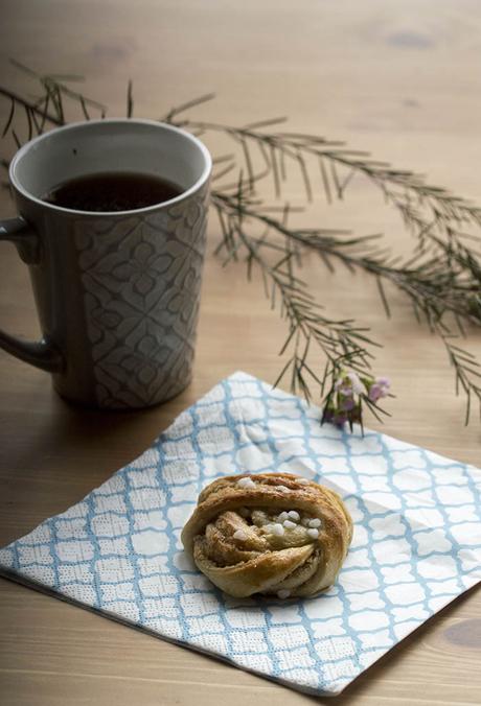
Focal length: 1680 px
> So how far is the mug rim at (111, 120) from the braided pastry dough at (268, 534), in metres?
approx. 0.229 metres
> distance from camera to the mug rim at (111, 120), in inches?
approx. 32.7 inches
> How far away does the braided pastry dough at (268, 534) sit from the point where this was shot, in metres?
approx. 0.736 metres
